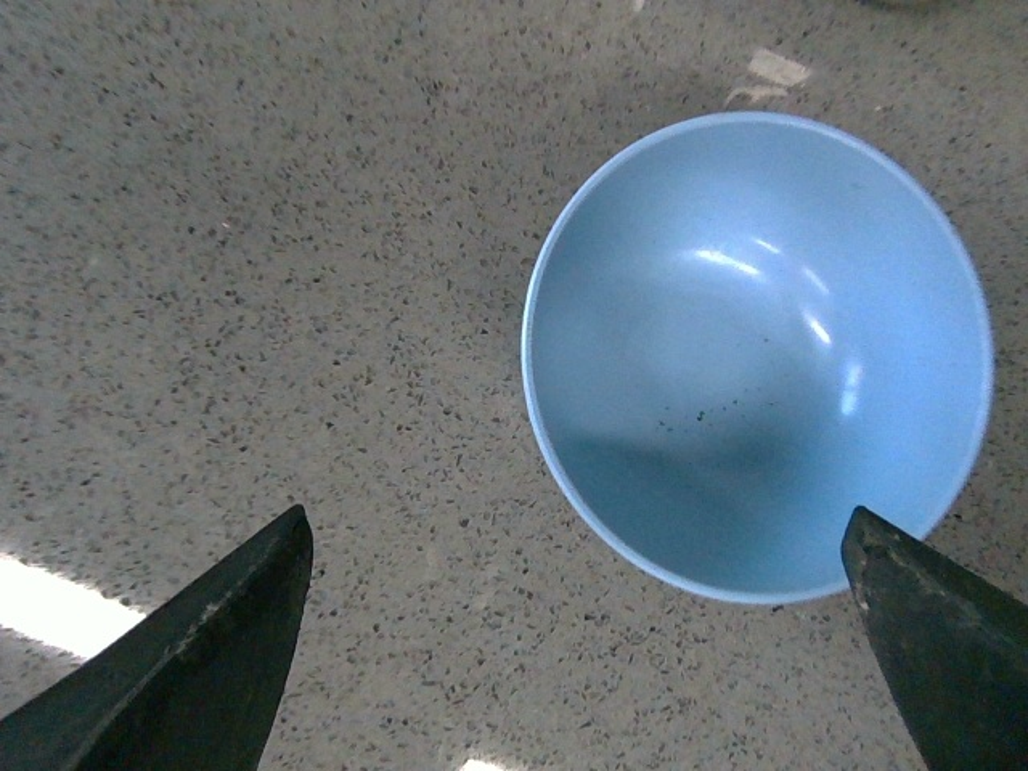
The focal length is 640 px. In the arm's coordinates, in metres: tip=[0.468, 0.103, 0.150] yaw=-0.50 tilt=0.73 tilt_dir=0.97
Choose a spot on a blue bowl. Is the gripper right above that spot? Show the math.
Blue bowl: pixel (758, 344)
Going straight down, the gripper lands at: (500, 527)
Offset right in the image ≈ 0.092 m
Offset up in the image ≈ 0.066 m
Image right, in the arm's axes = (cos(yaw), sin(yaw)) = (cos(-0.50), sin(-0.50)) = (0.878, -0.479)
Image up, in the arm's axes = (-sin(yaw), cos(yaw)) = (0.479, 0.878)
Move = offset right × image right + offset up × image up = 0.092 × (0.878, -0.479) + 0.066 × (0.479, 0.878) = (0.112, 0.014) m
Target = tip + move = (0.468, 0.103) + (0.112, 0.014) = (0.580, 0.117) m
Distance to move = √(0.112² + 0.014²) = 0.113 m
Lined up (within 0.02 m)? 0.113 ≥ 0.02, so no
